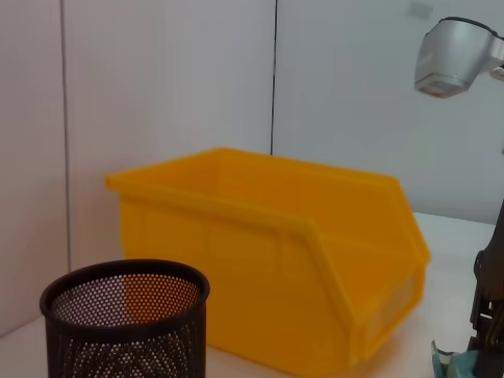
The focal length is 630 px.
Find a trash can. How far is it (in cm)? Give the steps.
Position in the image: (127, 344)
Endpoints: (46, 322), (205, 322)
Span in the image = 205 - 46 = 159 px
Actual span ≈ 7.4 cm
Distance = focal length * actual span / span in the image = 630 * 7.4 / 159 = 29.3 cm
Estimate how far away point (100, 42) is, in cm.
53.8
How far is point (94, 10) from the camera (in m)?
0.527
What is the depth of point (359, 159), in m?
0.858
